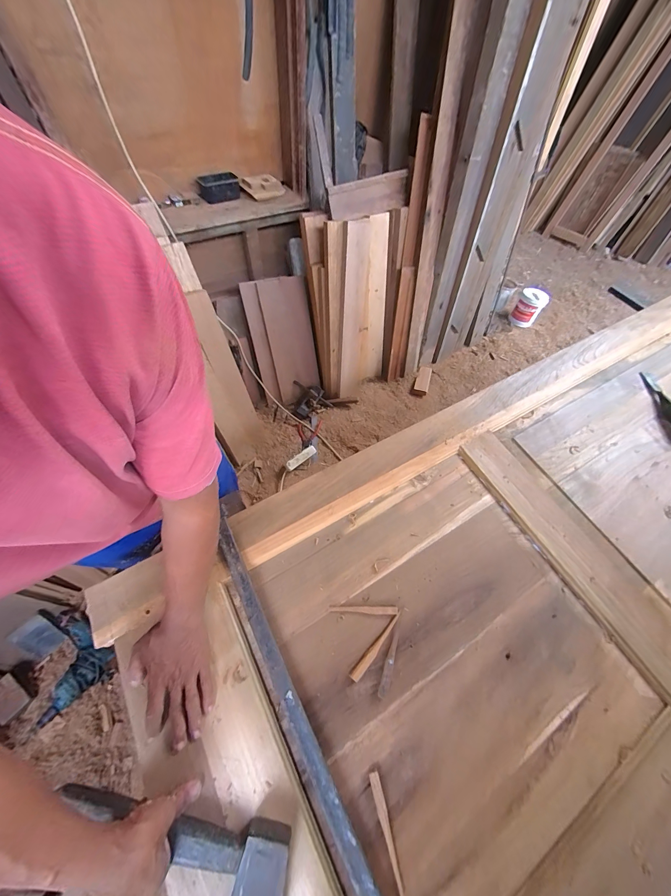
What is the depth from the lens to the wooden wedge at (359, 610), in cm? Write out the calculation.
Opposite edges: (328, 610), (398, 611)
True span across the view ≈ 13.0 cm
Apparent span = √((398 − 328)² + (611 − 610)²) = 70 px
Focal length ≈ 300 px
Distance from the camera = focal length × true span ÷ apparent span = 300 × 13.0 ÷ 70 = 55.7 cm
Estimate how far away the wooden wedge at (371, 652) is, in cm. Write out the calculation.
Opposite edges: (398, 616), (351, 681)
True span across the view ≈ 14.2 cm
Apparent span = √((398 − 351)² + (681 − 616)²) = 80 px
Distance from the camera = focal length × true span ÷ apparent span = 300 × 14.2 ÷ 80 = 53.2 cm
